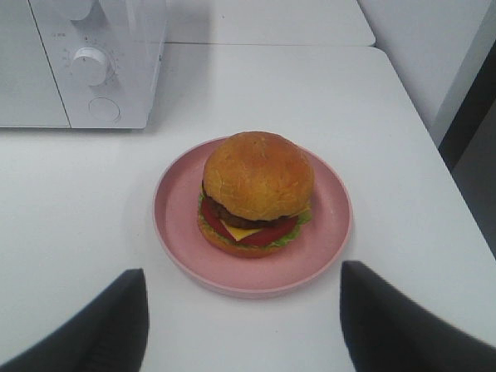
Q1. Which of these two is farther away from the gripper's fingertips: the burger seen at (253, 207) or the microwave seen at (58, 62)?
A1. The microwave

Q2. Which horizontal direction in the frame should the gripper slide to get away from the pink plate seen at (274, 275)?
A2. Left

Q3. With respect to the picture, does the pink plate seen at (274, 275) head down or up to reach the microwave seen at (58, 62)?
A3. Up

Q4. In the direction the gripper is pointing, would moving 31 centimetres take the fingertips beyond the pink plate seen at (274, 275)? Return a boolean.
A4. True

